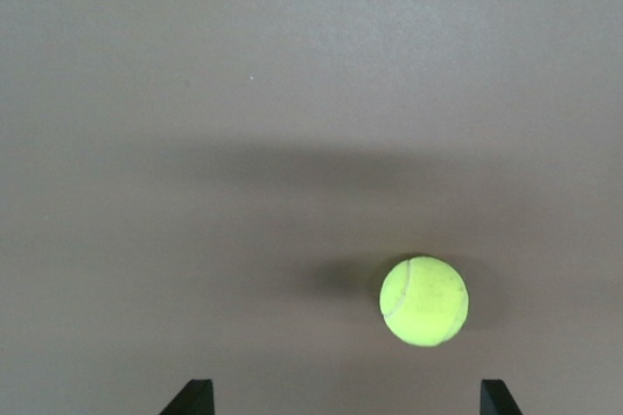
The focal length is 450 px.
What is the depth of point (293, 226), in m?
0.352
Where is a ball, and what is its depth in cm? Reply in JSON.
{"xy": [424, 301], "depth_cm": 31.8}
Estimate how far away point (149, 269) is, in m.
0.358
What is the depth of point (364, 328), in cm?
37.8
